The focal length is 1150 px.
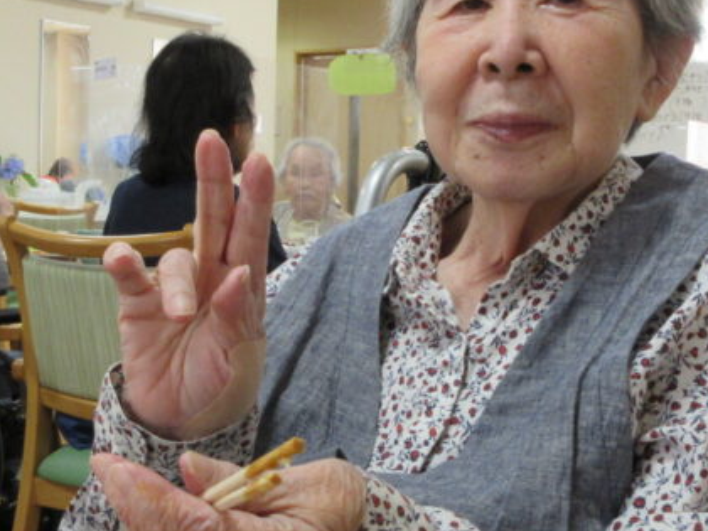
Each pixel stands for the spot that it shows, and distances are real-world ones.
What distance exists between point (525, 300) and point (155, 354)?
0.34 meters

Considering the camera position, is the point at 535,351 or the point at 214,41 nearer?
the point at 535,351

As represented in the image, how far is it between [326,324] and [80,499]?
27cm

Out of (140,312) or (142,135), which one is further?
(142,135)

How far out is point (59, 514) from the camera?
8.09ft

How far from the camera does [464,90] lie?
1.06 m

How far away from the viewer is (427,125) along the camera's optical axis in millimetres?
1101

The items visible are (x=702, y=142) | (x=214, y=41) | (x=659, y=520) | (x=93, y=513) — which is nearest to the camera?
(x=659, y=520)

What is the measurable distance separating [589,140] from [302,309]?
31 centimetres

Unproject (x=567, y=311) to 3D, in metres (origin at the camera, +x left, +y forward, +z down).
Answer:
(-0.18, 0.95, 0.04)

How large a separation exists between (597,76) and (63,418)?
1616mm

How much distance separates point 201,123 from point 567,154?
74.8 inches

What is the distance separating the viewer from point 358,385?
103 centimetres

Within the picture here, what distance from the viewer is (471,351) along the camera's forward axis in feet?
3.34

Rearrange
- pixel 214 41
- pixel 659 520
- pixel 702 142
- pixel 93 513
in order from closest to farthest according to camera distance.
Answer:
pixel 659 520
pixel 93 513
pixel 214 41
pixel 702 142

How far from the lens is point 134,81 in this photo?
6.87 meters

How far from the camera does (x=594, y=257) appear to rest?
99 centimetres

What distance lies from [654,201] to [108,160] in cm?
614

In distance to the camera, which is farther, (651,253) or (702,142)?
(702,142)

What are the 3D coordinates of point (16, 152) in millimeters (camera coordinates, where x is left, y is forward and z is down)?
(1818, 6236, -610)

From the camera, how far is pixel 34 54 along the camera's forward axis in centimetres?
627

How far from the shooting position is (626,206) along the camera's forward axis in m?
1.02

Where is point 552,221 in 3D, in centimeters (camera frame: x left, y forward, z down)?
(-19, 110, -4)
